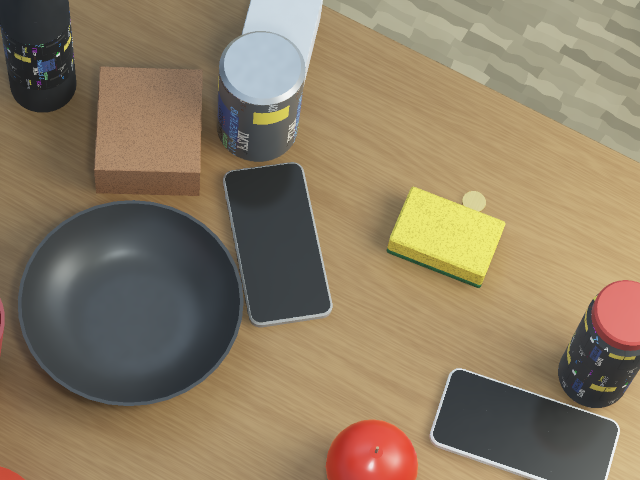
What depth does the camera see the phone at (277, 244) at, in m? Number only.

1.56

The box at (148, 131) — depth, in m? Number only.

1.55

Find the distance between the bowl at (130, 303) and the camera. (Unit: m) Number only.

1.53

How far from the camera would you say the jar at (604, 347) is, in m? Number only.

1.41

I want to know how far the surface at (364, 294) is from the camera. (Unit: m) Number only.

1.55

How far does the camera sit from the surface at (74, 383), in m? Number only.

1.47

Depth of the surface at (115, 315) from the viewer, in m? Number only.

1.52

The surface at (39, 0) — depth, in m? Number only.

1.46

